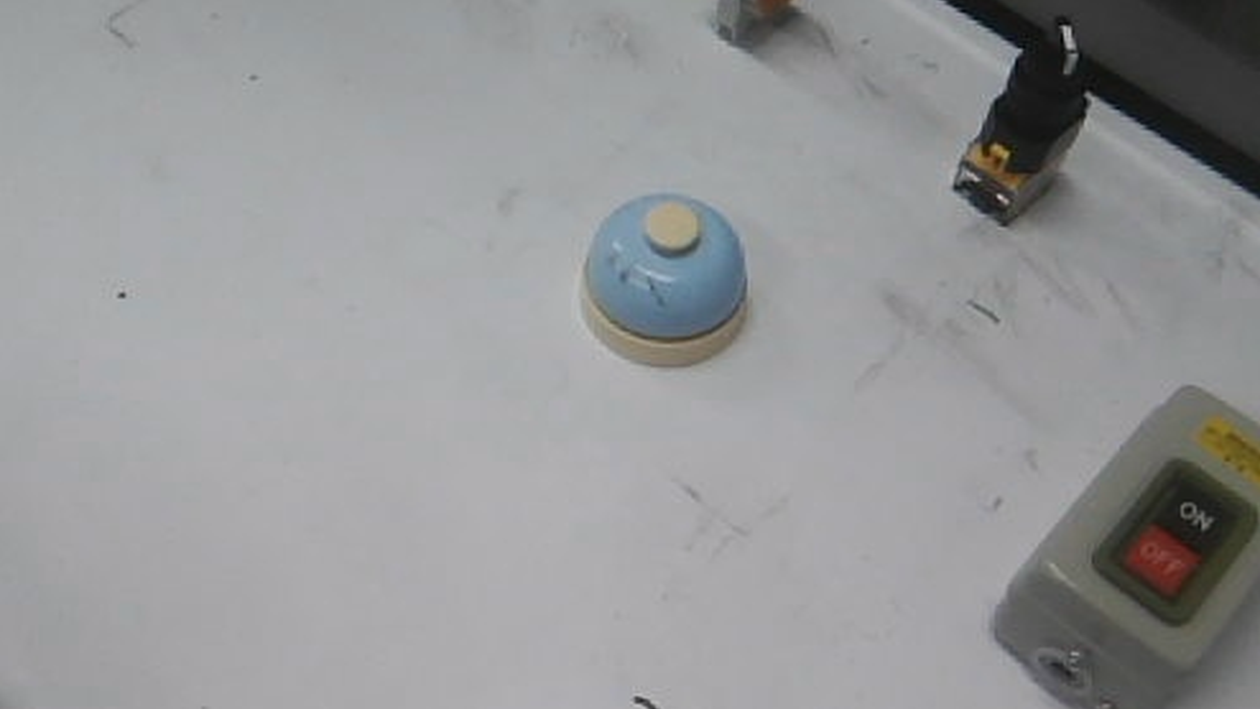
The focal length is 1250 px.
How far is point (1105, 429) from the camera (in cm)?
46.3
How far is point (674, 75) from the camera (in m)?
0.532
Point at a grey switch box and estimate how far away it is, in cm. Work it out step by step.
Position in the image: (1118, 608)
Edges: (1052, 693), (1254, 423)
Size in the image = √((1254 − 1052)² + (693 − 423)²) = 337 px
Real size ≈ 10.7 cm
Distance from the camera = focal length × real size / size in the image = 1250 × 10.7 / 337 = 39.7 cm
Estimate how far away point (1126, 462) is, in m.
0.396
